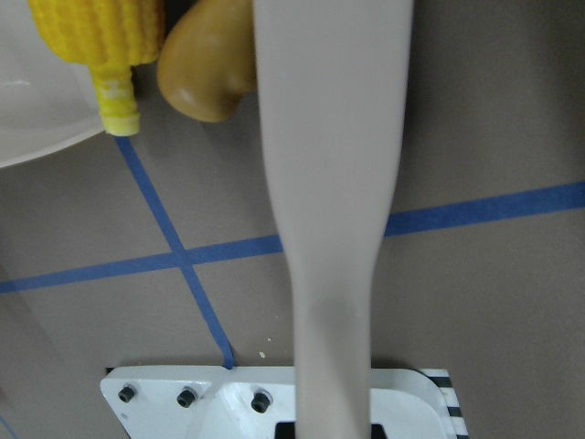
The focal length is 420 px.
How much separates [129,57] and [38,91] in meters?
0.106

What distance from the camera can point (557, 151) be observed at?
145 mm

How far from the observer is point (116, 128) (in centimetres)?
17.8

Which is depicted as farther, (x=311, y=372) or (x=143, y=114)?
(x=143, y=114)

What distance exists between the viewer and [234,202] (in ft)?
0.693

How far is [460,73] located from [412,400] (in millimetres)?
148

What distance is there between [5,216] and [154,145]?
16.1 cm

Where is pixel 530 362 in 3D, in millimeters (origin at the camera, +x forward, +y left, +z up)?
(184, -104, -63)

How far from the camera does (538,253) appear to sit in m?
0.163

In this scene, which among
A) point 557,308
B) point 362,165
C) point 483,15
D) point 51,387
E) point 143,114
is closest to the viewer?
point 362,165

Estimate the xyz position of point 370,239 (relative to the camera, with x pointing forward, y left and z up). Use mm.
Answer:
(118, -21, -6)

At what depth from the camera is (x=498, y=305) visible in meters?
0.179

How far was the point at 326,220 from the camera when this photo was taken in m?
0.116

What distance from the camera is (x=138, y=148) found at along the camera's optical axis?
0.724 ft

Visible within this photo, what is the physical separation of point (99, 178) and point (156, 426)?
19.0 cm

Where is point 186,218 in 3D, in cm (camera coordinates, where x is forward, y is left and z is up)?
(22.9, 5.8, 0.0)

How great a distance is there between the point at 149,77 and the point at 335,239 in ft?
0.441

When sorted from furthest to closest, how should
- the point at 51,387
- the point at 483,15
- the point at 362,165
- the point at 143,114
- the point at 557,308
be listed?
the point at 51,387 → the point at 143,114 → the point at 557,308 → the point at 483,15 → the point at 362,165

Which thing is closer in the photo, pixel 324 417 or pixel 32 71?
pixel 324 417

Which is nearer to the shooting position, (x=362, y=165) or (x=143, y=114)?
(x=362, y=165)

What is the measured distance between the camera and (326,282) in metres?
0.119

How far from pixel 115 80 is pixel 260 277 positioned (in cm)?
11.7

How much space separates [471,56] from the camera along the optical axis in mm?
143
